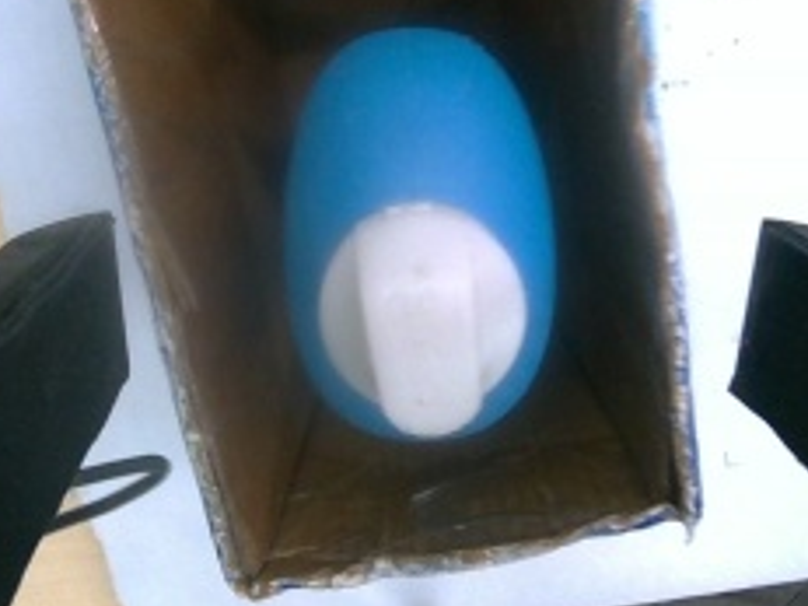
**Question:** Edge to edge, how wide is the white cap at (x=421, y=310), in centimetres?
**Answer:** Close to 3.2 cm.

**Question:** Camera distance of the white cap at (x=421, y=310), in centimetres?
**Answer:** The white cap at (x=421, y=310) sits about 11.0 cm away.

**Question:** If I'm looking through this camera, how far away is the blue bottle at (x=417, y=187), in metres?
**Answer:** Its depth is about 0.128 m.

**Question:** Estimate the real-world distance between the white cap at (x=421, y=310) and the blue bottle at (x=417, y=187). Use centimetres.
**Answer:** 2.5 cm or so.

